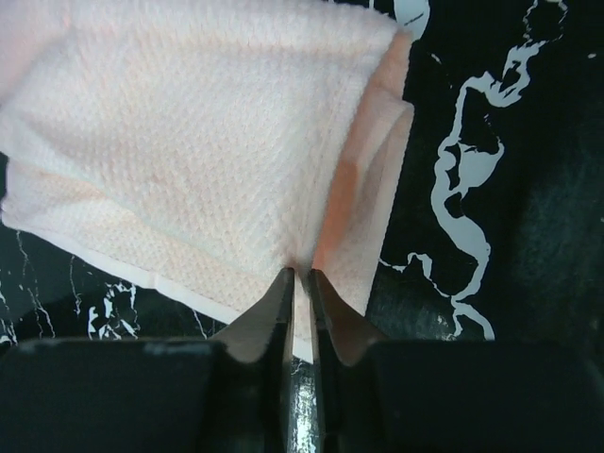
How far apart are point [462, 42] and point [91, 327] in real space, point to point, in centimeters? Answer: About 27.9 centimetres
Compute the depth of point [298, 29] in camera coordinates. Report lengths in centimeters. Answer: About 13.9 centimetres
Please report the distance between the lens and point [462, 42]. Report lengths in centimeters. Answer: About 13.4 centimetres
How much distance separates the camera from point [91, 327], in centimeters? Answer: About 25.8 centimetres
